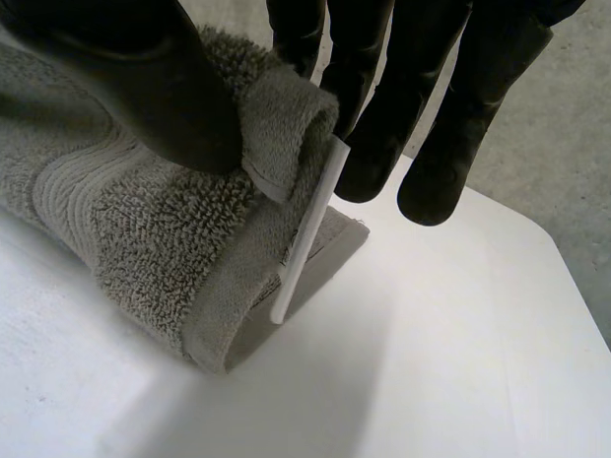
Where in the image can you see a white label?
(308, 227)

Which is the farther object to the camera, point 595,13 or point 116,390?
point 595,13

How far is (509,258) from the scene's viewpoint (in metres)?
0.46

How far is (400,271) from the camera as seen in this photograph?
338 mm

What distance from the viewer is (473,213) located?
541mm

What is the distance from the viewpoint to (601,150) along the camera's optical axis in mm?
566

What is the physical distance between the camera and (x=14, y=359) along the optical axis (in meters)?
0.17

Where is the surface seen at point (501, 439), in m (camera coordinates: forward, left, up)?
(0.228, -0.115, -0.124)

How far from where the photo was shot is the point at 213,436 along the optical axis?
17.0 cm

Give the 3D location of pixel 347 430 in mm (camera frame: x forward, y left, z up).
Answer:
(196, -21, -102)

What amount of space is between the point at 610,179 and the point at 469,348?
475 millimetres

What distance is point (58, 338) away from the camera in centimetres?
17.9

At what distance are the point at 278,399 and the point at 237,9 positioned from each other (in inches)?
25.74

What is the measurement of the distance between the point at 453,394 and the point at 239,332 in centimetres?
13.9

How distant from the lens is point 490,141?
610mm

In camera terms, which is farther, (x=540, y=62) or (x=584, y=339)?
(x=540, y=62)

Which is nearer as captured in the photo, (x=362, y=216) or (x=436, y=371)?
(x=436, y=371)

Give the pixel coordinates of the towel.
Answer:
(142,227)

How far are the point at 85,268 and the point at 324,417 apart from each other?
0.15 meters
